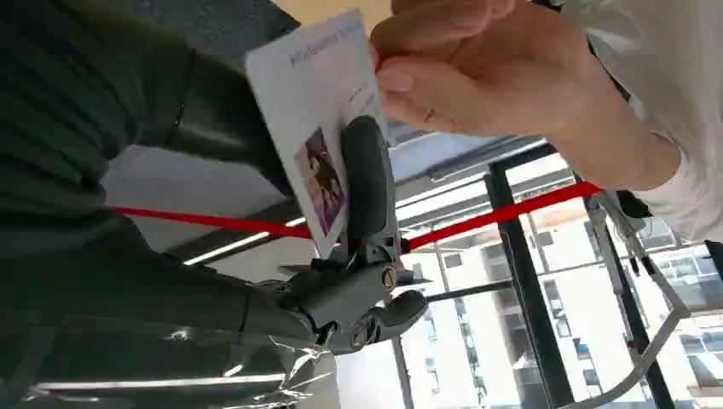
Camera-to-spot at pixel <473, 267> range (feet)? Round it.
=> ~12 ft
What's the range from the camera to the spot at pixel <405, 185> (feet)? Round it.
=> ~12 ft
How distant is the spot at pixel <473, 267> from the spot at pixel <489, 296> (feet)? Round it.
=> ~1 ft
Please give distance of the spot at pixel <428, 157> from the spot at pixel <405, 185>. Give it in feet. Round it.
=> ~2 ft
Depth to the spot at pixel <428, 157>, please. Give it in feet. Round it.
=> ~10 ft
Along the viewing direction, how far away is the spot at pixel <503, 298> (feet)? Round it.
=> ~11 ft
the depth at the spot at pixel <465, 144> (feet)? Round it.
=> ~10 ft
